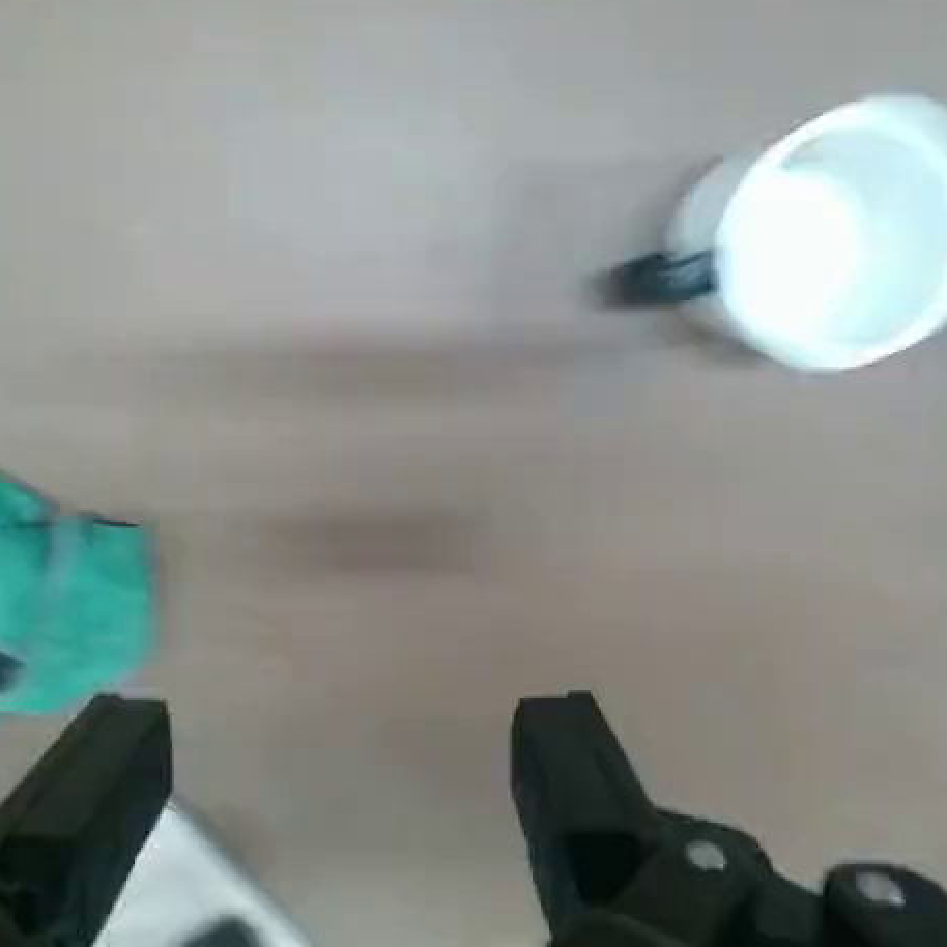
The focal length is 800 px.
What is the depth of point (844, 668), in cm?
43.3
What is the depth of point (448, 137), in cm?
36.6
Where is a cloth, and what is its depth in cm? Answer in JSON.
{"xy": [30, 593], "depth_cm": 40.6}
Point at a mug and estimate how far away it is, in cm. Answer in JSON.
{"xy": [848, 233], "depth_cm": 35.5}
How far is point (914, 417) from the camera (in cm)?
39.9
